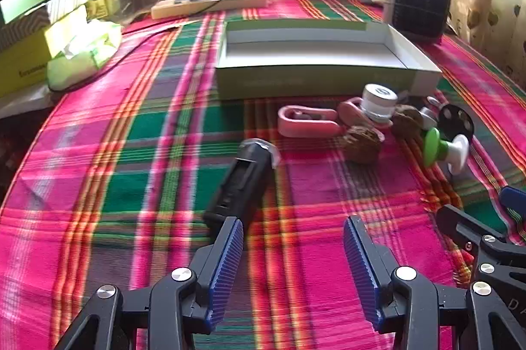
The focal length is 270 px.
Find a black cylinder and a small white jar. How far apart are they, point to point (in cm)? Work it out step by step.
Black cylinder: pixel (242, 183), depth: about 15.3 cm
Small white jar: pixel (378, 101), depth: about 19.4 cm
Difference in the image plane: about 11.1 cm
Depth difference = 19.4 - 15.3 = 4.1 cm
Total distance = sqrt(difference in the image plane^2 + depth difference^2) = sqrt(11.1^2 + 4.1^2) = 11.8 cm
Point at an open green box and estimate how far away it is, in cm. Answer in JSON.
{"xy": [318, 65], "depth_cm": 22.8}
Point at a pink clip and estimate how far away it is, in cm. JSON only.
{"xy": [307, 121], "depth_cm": 20.2}
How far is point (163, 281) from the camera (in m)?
0.07
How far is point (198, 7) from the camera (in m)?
0.46
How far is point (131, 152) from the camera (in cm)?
19.5
